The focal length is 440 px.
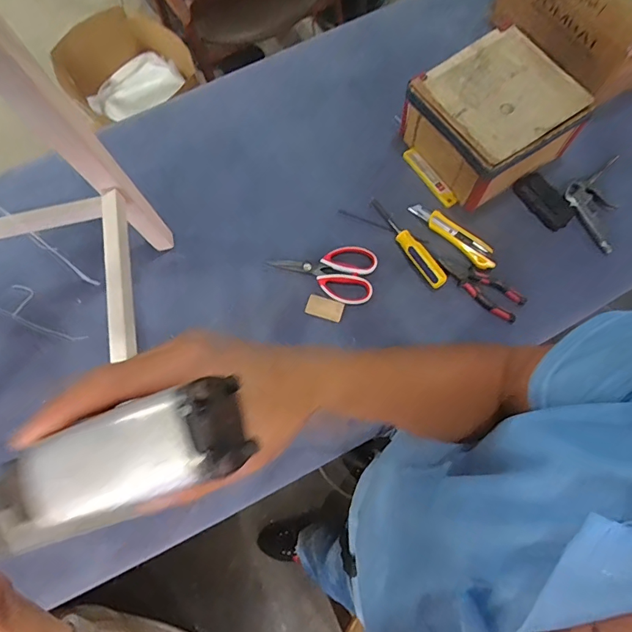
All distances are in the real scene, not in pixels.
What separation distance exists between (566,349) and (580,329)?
2.4cm

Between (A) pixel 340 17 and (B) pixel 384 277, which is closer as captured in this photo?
(B) pixel 384 277

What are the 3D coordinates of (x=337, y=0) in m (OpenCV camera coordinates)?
(0.077, -1.122, 1.558)

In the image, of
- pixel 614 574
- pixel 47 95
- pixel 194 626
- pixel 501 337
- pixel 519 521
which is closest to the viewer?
pixel 614 574

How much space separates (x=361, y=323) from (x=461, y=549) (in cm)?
46.5

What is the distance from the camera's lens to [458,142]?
70.1 centimetres

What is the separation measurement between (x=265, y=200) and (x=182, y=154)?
20.6 centimetres

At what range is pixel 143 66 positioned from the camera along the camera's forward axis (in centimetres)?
144.5

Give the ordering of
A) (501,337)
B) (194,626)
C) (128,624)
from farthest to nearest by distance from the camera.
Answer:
(194,626)
(128,624)
(501,337)

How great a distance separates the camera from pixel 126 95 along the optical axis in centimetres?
148.2

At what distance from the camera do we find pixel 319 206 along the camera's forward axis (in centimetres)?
81.2

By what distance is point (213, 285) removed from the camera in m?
0.78

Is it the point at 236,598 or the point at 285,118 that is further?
the point at 236,598

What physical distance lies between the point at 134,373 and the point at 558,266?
838 millimetres

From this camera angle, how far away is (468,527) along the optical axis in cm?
28.5

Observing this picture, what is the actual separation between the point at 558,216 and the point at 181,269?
673mm

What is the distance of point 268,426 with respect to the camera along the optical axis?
23.5 cm

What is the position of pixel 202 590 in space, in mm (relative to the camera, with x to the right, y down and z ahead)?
(-340, 823, 1310)

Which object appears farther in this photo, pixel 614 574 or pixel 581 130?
pixel 581 130

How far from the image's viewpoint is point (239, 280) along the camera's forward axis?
0.78m

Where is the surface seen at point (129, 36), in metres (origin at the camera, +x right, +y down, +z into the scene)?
(-0.623, -0.931, 1.460)

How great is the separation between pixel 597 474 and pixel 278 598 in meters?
1.33

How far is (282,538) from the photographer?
128.2 cm
